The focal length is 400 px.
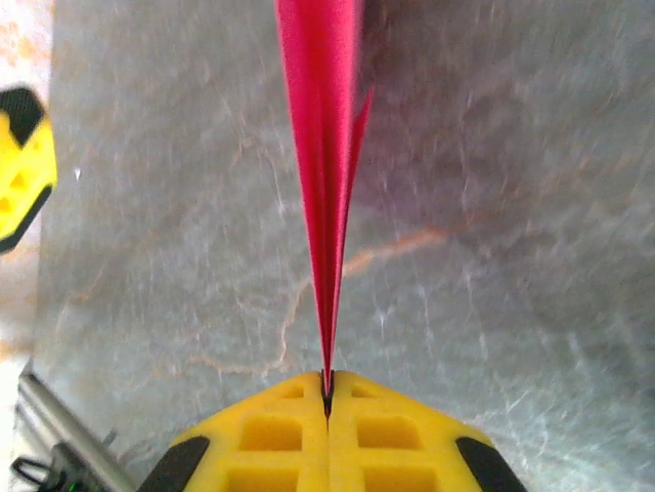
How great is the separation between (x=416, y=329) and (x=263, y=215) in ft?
0.342

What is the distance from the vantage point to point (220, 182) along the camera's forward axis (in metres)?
0.244

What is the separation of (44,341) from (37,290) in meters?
0.076

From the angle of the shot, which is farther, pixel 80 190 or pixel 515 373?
pixel 80 190

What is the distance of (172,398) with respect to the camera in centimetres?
27.3

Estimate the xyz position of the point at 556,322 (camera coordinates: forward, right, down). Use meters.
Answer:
(0.120, 0.068, 0.024)

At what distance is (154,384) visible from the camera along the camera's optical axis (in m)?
0.291

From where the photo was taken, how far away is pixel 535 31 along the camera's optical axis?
0.418 feet

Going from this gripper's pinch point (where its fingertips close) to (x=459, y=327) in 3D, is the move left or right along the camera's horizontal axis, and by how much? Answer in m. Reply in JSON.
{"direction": "right", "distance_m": 0.044}

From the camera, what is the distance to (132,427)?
0.313 meters

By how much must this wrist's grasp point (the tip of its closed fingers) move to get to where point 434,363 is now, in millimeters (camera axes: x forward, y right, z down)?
(52, 37, 9)

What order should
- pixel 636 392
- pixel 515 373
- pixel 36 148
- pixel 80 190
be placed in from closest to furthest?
pixel 636 392, pixel 515 373, pixel 36 148, pixel 80 190

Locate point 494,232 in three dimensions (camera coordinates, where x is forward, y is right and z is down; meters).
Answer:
(0.133, 0.055, -0.004)

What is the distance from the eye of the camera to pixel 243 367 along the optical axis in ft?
0.725

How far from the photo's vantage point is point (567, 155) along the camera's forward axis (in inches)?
4.71

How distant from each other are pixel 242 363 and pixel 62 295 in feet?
1.123

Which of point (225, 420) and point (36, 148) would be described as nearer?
point (225, 420)

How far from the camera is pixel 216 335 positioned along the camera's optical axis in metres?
0.239

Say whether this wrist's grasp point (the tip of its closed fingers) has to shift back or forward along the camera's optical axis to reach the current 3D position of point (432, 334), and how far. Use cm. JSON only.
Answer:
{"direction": "forward", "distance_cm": 5.3}

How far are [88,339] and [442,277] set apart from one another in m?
0.378

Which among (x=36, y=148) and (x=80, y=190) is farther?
(x=80, y=190)

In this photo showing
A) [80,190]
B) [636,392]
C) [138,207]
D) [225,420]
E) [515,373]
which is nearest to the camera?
[225,420]

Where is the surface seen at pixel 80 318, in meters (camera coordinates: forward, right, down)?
(0.406, -0.257, 0.077)

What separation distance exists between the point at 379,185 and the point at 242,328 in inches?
4.55

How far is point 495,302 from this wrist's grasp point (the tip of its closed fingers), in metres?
0.068

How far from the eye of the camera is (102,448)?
1.159ft

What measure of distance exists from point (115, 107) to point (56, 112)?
206mm
